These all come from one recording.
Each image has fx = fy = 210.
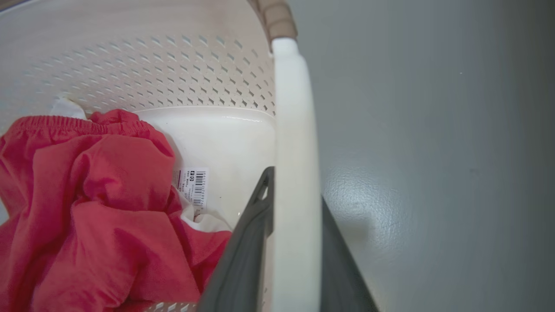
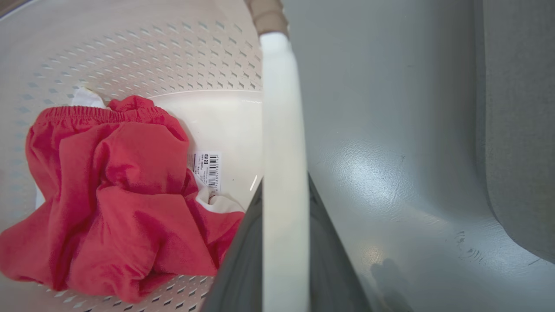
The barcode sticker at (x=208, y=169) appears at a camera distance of 22.4 centimetres.
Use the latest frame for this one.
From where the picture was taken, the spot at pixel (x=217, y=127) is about 22.6 centimetres away.
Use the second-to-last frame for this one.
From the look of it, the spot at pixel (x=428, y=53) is 20.6 centimetres from the camera.
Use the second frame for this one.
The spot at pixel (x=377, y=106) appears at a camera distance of 20.2 centimetres.
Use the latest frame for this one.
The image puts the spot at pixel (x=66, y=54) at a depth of 15.2 centimetres.
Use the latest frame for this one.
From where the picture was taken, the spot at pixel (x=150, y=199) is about 15.6 centimetres away.
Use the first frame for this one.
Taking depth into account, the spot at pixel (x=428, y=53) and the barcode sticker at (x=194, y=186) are 26.2 centimetres apart.
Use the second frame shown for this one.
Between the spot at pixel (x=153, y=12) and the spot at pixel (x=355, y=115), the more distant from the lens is the spot at pixel (x=355, y=115).
